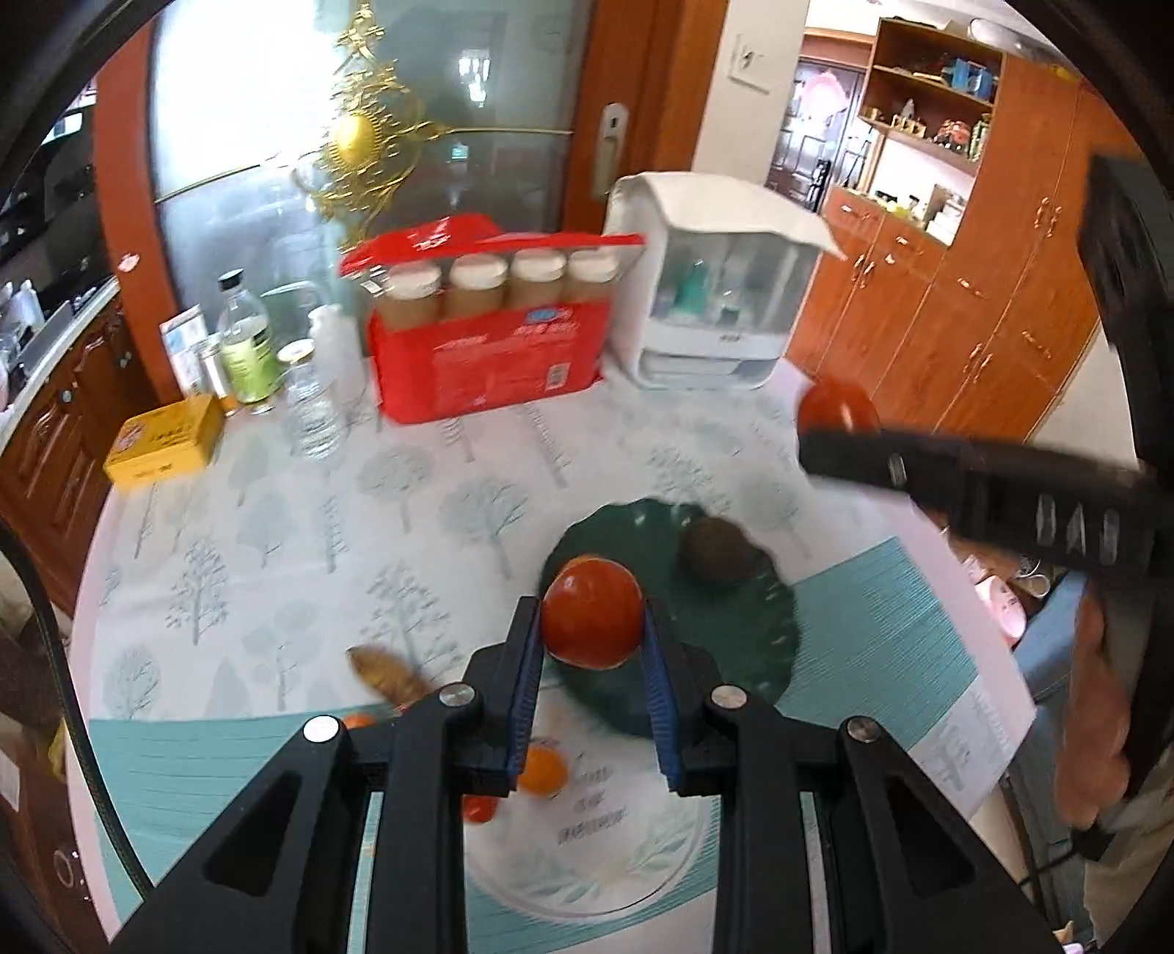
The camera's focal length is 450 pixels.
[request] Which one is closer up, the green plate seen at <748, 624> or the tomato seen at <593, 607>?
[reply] The tomato, I think.
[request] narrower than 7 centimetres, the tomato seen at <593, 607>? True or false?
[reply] True
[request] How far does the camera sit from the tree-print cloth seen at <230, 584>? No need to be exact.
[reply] Approximately 34 centimetres.
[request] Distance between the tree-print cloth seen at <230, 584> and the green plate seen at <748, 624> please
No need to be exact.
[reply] It comes to 51 centimetres.
